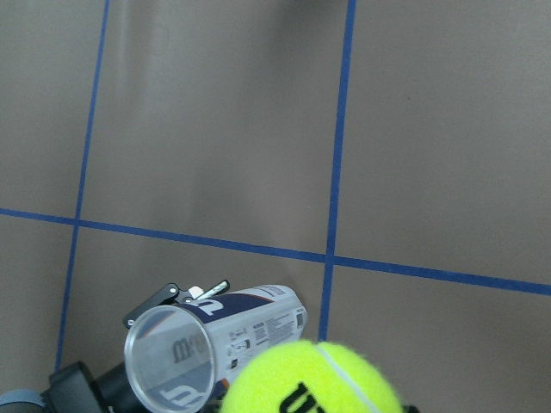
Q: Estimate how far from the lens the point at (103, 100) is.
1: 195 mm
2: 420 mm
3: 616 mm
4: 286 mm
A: 3
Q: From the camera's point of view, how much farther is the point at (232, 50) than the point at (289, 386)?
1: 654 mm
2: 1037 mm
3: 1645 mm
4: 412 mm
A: 4
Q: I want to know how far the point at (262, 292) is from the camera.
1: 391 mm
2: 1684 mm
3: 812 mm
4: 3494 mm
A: 1
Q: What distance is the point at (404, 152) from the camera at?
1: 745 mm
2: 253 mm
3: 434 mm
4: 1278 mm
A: 3
